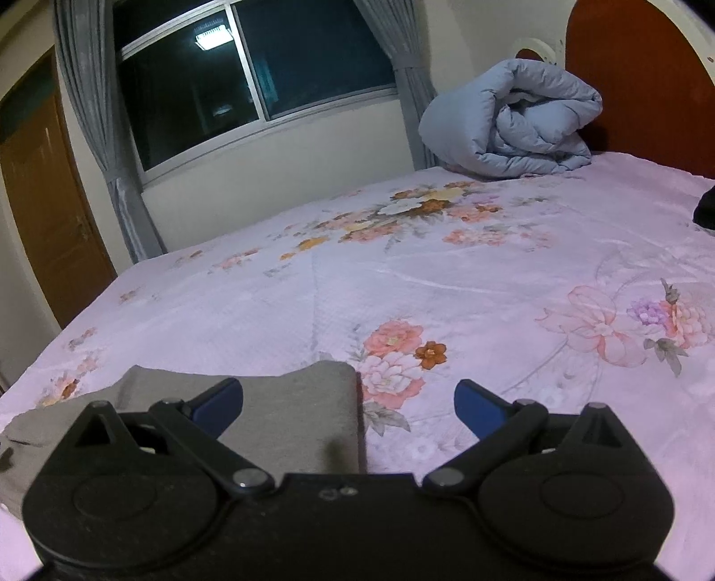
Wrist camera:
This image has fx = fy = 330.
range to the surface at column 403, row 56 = 136 centimeters
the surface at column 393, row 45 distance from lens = 133 centimeters
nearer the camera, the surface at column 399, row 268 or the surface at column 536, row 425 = The surface at column 536, row 425
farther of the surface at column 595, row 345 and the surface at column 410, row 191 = The surface at column 410, row 191
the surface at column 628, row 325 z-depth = 23 centimeters
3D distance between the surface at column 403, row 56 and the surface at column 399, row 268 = 155 centimeters
